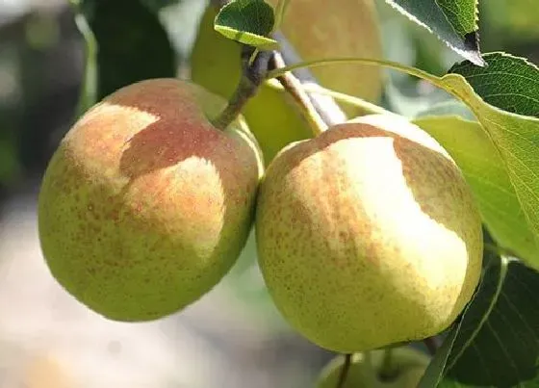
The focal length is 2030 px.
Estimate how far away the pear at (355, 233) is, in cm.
57.2
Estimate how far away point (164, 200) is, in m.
0.588
